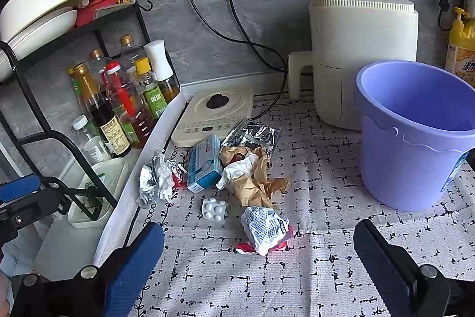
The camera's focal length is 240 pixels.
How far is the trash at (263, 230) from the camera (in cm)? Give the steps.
True size ≈ 6.2 cm
Endpoints: (243, 227), (291, 236)
Size in pixels = √((291 − 243)² + (236 − 227)²) = 49 px
Distance = focal length × true size ÷ size in pixels = 240 × 6.2 ÷ 49 = 30.4 cm
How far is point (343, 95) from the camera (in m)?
0.41
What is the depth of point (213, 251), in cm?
32.0
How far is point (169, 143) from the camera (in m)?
0.54
